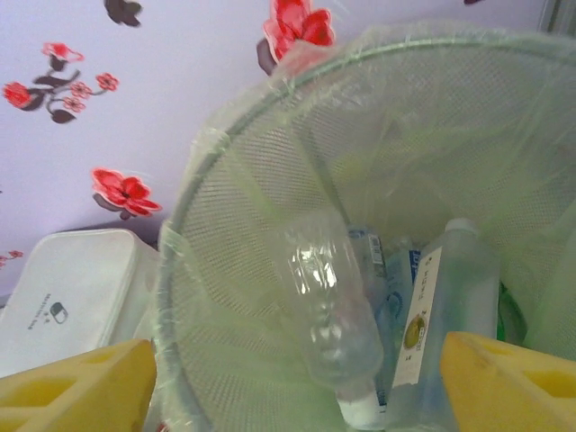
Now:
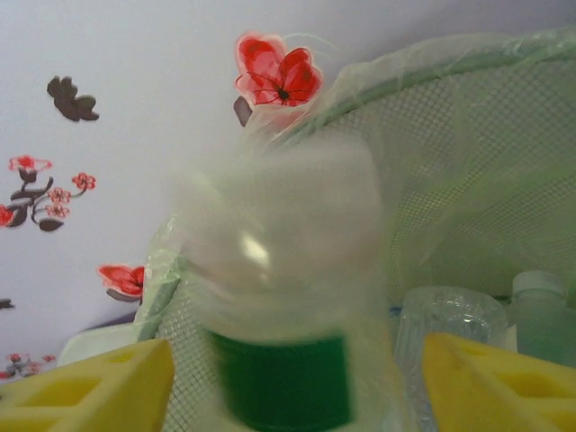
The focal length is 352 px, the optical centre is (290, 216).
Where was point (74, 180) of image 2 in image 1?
[98, 78]
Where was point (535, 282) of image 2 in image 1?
[461, 225]
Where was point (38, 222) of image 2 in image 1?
[51, 111]
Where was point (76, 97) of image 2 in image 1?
[125, 0]
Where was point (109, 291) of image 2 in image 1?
[95, 195]
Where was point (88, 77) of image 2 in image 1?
out of view
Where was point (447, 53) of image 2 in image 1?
[441, 31]
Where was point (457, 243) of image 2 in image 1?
[414, 186]
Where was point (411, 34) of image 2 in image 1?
[412, 22]
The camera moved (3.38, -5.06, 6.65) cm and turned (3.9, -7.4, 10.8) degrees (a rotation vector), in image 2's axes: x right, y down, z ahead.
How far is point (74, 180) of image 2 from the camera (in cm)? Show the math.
Match in image 1: (98, 78)
Lens distortion: small
Without the rotation = (98, 78) rotated by (-3.9, 7.4, -10.8) degrees = (138, 143)
Parallax in x = 138 - 74 = 64 px
Pixels from centre = 138 - 290 = -152 px
Depth = (focal length * move right - pixels from centre * move ahead) / parallax = (352 * 3.38 - (-152) * 6.65) / 64 = (1189.76 - (-1010.8)) / 64 = 2200.56 / 64 = 34.4 cm
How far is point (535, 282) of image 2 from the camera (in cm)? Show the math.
Match in image 1: (461, 225)
Lens distortion: small
Without the rotation = (461, 225) rotated by (-3.9, 7.4, -10.8) degrees = (522, 211)
Parallax in y = 211 - 282 = -71 px
Pixels from centre = 211 - 216 = -5 px
Depth = (focal length * move down - pixels from centre * move ahead) / parallax = (352 * (-5.06) - (-5) * 6.65) / (-71) = (-1781.12 - (-33.25)) / (-71) = -1747.87 / (-71) = 24.6 cm
